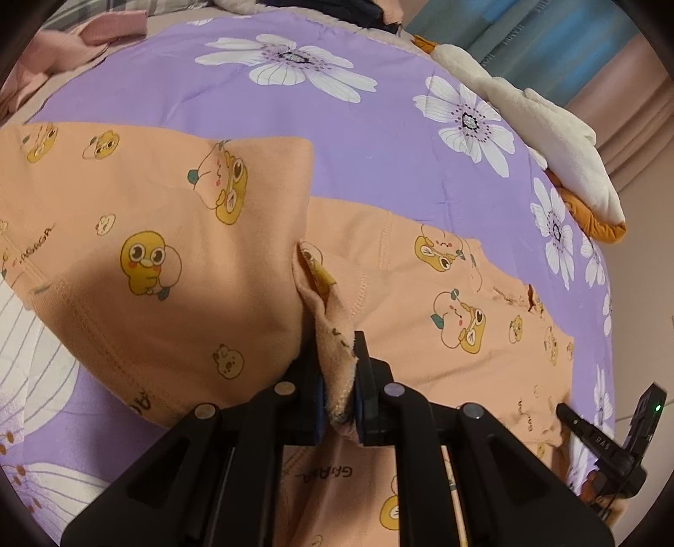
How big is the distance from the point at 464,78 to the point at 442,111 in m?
0.38

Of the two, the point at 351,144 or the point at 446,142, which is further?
the point at 446,142

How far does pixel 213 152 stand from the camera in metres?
0.12

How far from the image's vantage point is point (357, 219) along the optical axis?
15.2 centimetres

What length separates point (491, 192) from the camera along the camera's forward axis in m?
0.31

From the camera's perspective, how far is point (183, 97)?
0.452 ft

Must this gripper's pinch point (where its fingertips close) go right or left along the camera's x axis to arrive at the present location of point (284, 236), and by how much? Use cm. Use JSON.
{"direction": "left", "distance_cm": 2.1}

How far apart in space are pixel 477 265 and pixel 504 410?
0.388 ft

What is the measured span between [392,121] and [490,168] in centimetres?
19.9

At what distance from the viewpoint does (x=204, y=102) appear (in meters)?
0.14

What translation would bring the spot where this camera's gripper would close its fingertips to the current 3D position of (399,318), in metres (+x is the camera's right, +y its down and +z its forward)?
(0.033, -0.011, 0.003)

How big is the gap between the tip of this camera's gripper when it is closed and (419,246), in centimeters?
8.6

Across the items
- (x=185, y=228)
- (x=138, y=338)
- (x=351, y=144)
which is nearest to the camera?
(x=138, y=338)

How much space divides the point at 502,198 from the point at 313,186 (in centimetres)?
31.8

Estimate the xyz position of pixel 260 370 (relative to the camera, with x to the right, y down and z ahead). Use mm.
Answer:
(-29, 35, 89)

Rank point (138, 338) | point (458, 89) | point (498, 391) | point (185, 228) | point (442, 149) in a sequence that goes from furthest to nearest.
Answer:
point (458, 89), point (442, 149), point (498, 391), point (185, 228), point (138, 338)

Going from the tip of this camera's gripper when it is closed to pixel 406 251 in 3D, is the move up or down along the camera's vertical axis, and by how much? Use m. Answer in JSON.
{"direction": "up", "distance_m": 0.050}

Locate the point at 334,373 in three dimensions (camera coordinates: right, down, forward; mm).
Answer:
(-1, 32, 79)

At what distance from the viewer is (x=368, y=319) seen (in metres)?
0.12

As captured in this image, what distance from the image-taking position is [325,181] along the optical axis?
0.16 metres

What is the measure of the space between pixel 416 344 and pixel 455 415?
0.219ft

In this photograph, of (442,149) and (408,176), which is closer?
(408,176)

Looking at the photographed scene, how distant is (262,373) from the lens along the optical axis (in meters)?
0.09

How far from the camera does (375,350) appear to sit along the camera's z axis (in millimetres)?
118

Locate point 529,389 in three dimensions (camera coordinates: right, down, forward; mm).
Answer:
(168, 100, 165)

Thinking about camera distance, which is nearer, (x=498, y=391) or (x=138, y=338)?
(x=138, y=338)

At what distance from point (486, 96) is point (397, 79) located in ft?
1.31
